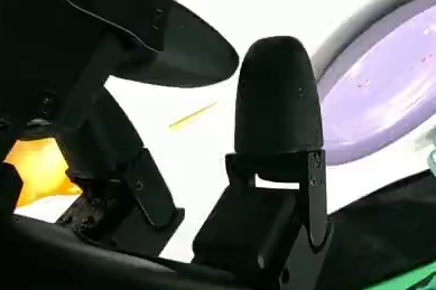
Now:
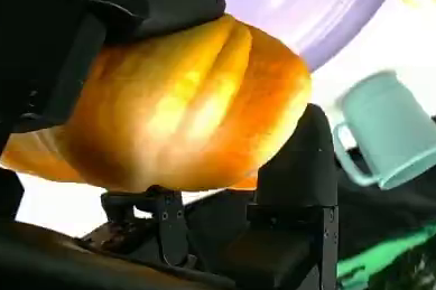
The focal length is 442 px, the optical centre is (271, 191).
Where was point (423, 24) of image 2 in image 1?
out of view
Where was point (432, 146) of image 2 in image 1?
out of view
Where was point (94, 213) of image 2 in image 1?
hidden
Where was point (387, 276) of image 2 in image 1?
out of view
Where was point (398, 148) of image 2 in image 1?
out of view
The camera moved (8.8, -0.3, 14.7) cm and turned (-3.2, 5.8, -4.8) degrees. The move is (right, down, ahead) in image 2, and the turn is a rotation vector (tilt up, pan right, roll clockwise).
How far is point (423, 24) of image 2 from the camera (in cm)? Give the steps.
Same point in image 1: out of view, so can't triangulate
Depth by eye ≈ 37.5 cm
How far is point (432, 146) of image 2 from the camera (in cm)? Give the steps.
Same point in image 1: out of view, so can't triangulate
Depth by eye ≈ 39.3 cm
